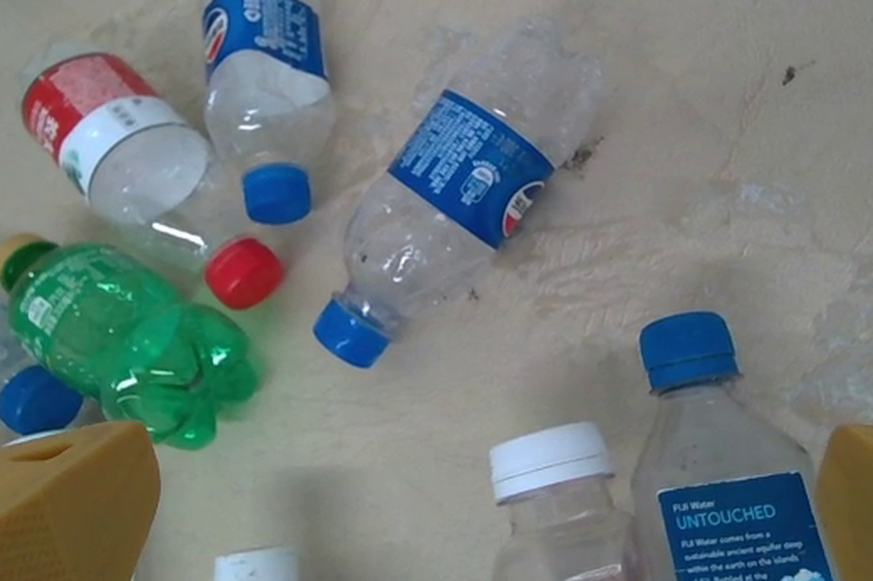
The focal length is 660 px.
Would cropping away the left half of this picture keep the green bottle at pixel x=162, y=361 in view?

no

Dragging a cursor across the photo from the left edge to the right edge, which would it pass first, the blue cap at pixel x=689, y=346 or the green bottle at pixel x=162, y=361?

the green bottle

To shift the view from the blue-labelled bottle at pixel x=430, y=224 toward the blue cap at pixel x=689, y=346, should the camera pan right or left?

right

